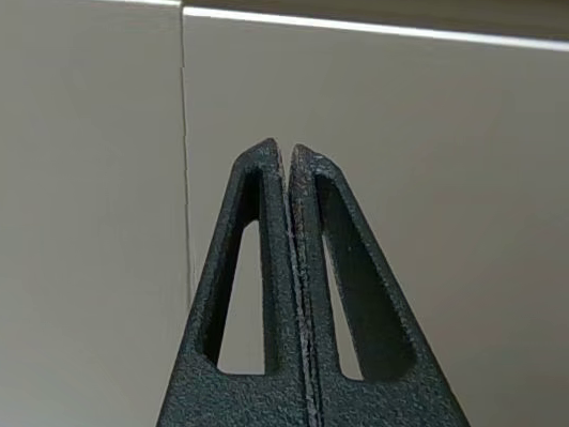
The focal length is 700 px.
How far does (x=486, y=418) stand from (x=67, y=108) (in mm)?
319

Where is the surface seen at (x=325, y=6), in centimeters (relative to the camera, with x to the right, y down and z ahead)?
(1.6, -8.2, 27.3)

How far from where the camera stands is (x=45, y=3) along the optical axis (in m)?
0.272

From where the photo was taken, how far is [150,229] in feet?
1.164

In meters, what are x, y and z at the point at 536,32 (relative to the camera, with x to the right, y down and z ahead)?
(0.097, -0.070, 0.275)

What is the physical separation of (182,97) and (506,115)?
0.447ft

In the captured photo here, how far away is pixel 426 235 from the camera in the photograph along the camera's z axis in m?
0.345

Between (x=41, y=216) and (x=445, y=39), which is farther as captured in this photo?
(x=41, y=216)

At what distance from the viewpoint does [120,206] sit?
1.134 feet

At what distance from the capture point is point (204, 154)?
0.320m

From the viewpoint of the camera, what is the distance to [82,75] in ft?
0.963

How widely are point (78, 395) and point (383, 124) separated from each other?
0.303m

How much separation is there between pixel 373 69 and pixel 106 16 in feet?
0.362

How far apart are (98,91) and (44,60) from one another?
0.087 feet

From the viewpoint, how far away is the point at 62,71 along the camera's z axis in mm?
293

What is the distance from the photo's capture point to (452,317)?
0.386 metres

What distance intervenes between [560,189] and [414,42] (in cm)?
10.1

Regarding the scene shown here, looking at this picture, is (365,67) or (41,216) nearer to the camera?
(365,67)

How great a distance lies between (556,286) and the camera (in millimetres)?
361

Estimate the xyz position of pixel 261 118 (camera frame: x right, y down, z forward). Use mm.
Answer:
(-11, -42, 303)
